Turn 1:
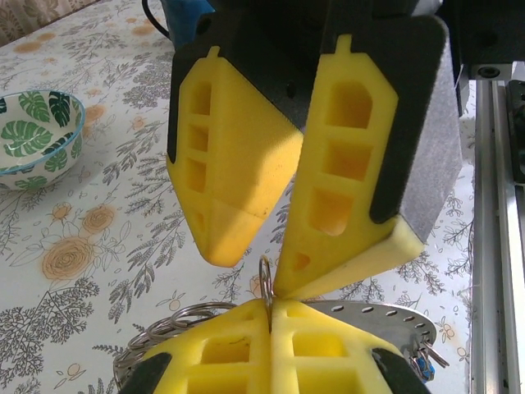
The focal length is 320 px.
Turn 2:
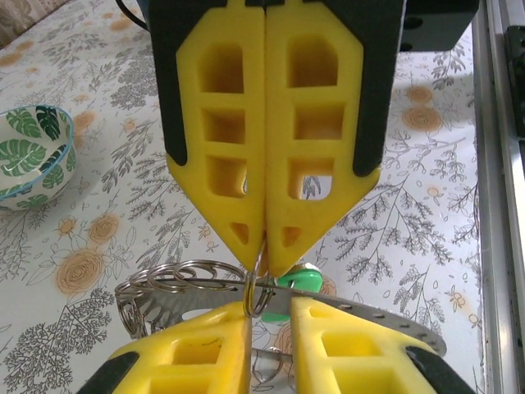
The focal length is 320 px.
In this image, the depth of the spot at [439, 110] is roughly 33.9 cm.
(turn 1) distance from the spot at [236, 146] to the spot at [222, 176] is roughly 1.0 cm
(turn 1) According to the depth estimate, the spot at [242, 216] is 10.8 cm from the camera.
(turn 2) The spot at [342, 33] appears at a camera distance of 6.2 cm.
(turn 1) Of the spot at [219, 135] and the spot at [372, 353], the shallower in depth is the spot at [372, 353].
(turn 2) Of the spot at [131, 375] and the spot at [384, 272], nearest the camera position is the spot at [131, 375].
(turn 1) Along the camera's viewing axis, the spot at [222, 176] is 9.8 cm out.
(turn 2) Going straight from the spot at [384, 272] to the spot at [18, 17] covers 71.4 cm.
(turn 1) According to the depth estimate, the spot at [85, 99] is 41.4 cm from the camera.
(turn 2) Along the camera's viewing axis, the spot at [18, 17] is 55.5 cm out.
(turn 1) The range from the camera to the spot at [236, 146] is 10.0 cm.
